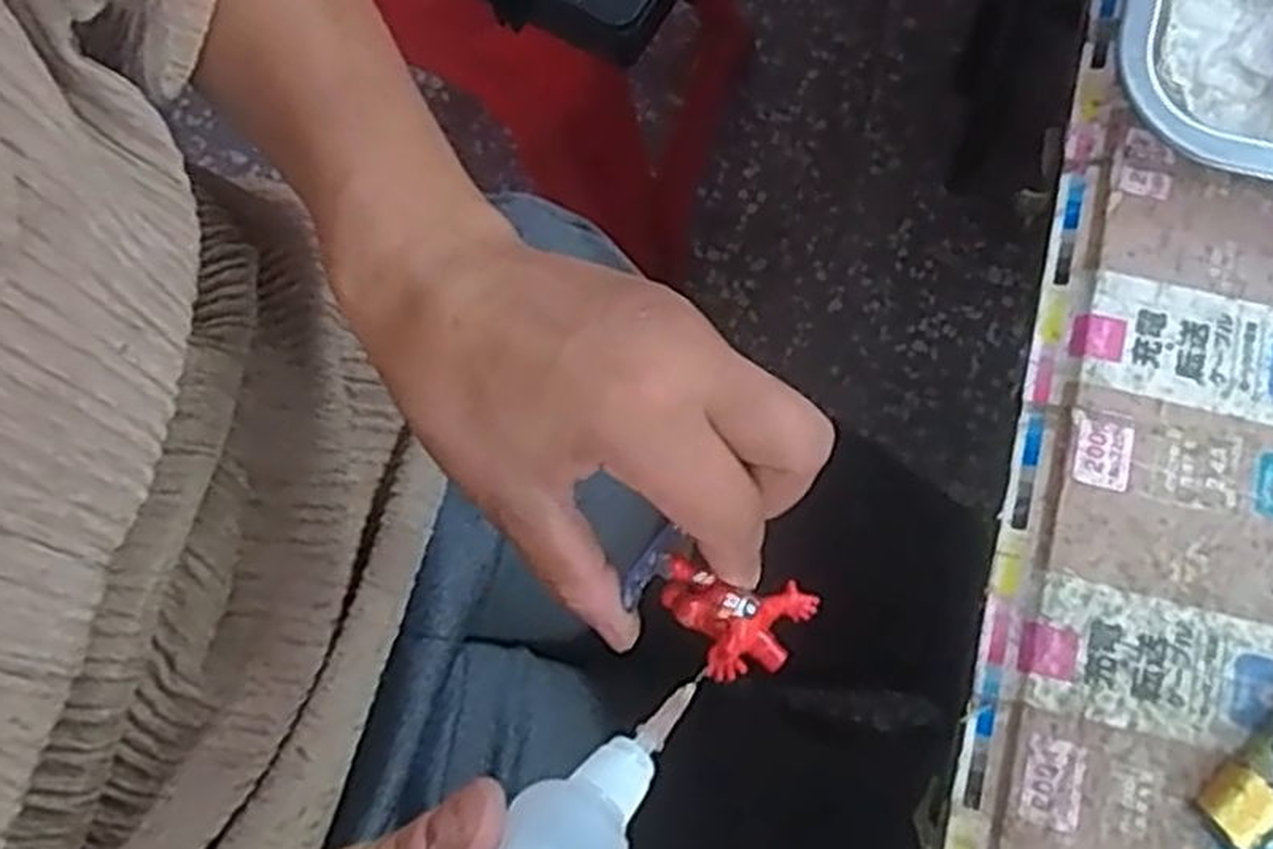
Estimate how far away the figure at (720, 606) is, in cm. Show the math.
Edges: (623, 583), (788, 657)
True size ≈ 5.2 cm
Size in the image = √((788 - 623)² + (657 - 583)²) = 181 px
Focal length ≈ 1070 px
Depth = focal length × true size / size in the image = 1070 × 5.2 / 181 = 30.7 cm
